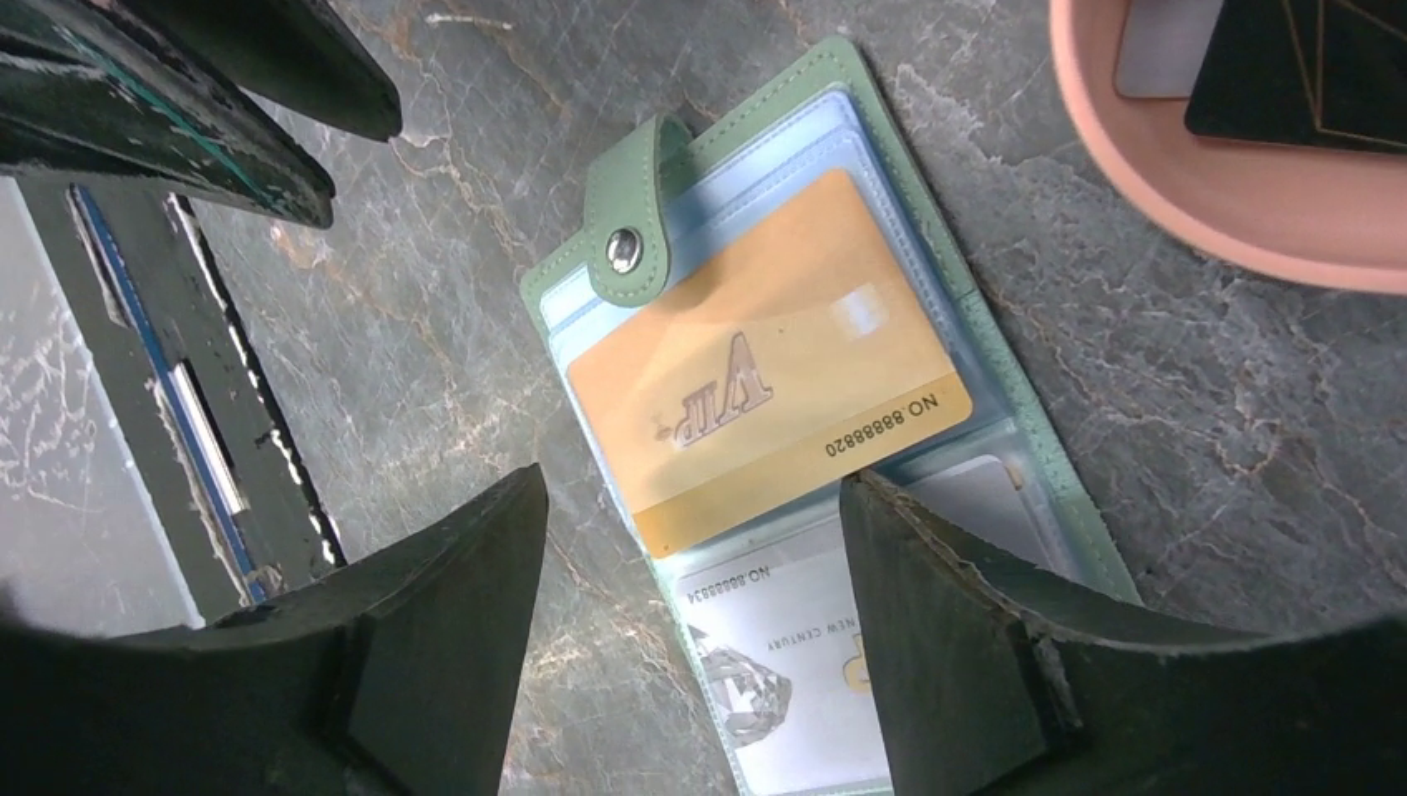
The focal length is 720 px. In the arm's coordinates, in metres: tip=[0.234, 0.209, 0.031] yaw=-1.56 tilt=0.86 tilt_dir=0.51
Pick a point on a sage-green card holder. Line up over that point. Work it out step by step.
Sage-green card holder: pixel (686, 191)
Spot straight below the gripper: (721, 467)
Offset right in the picture ≈ -0.010 m
Offset up in the picture ≈ 0.061 m
Picture right, in the arm's axes = (cos(yaw), sin(yaw)) = (cos(-1.56), sin(-1.56)) = (0.011, -1.000)
Picture up, in the arm's axes = (-sin(yaw), cos(yaw)) = (1.000, 0.011)
Move = offset right * picture right + offset up * picture up = -0.010 * (0.011, -1.000) + 0.061 * (1.000, 0.011) = (0.061, 0.011) m
Target = tip + move = (0.234, 0.209) + (0.061, 0.011) = (0.295, 0.220) m
Length of the move = sqrt(0.061^2 + 0.011^2) = 0.062 m
Lined up already (within 0.02 m)? 0.062 >= 0.02, so no
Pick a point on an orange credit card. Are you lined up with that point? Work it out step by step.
Orange credit card: pixel (774, 377)
Spot straight below the gripper: (721, 467)
Offset right in the picture ≈ 0.012 m
Offset up in the picture ≈ 0.021 m
Picture right, in the arm's axes = (cos(yaw), sin(yaw)) = (cos(-1.56), sin(-1.56)) = (0.011, -1.000)
Picture up, in the arm's axes = (-sin(yaw), cos(yaw)) = (1.000, 0.011)
Move = offset right * picture right + offset up * picture up = 0.012 * (0.011, -1.000) + 0.021 * (1.000, 0.011) = (0.021, -0.012) m
Target = tip + move = (0.234, 0.209) + (0.021, -0.012) = (0.255, 0.197) m
Length of the move = sqrt(0.021^2 + (-0.012)^2) = 0.024 m
Lined up (within 0.02 m)? 0.024 >= 0.02, so no
